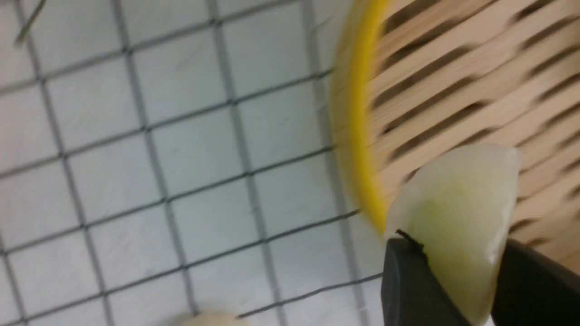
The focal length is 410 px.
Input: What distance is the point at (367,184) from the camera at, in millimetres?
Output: Depth: 211 mm.
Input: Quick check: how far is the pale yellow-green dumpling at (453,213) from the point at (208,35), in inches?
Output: About 6.5 in, straight-line.
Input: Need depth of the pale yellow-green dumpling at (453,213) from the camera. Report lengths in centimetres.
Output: Roughly 10.9 cm from the viewpoint.
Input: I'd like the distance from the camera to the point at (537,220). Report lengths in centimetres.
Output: It's roughly 22.4 cm from the lens.
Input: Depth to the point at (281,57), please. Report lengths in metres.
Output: Somewhere near 0.225 m.
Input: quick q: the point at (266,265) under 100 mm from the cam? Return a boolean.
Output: false
